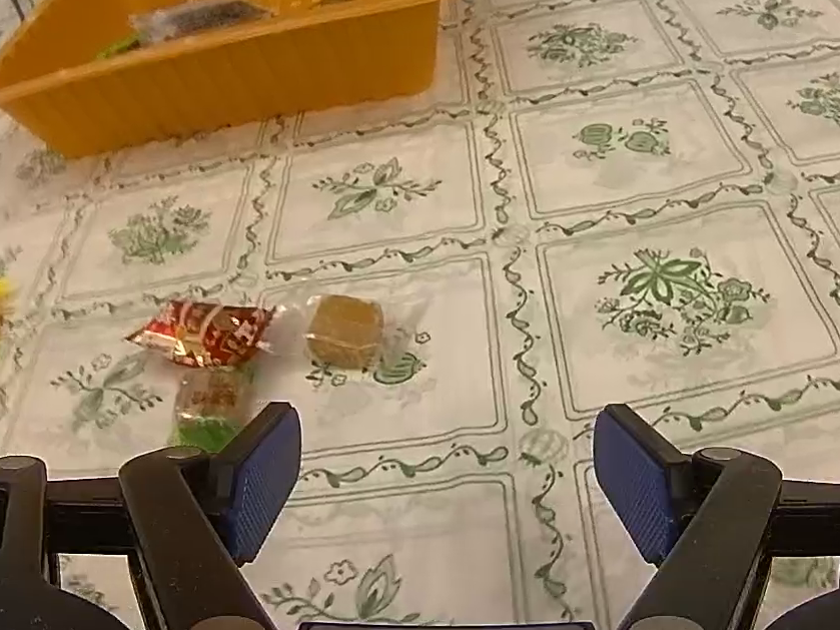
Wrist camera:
Which side of the red wrapper at <206, 330>, left or right, should a spoon go if it must sit between the red wrapper at <206, 330> and the brown cube candy at <345, 330> in the picture? -> Right.
After a horizontal mirror of the image, is the brown cube candy at <345, 330> found to the right or left of the red wrapper at <206, 330>? -> Left.
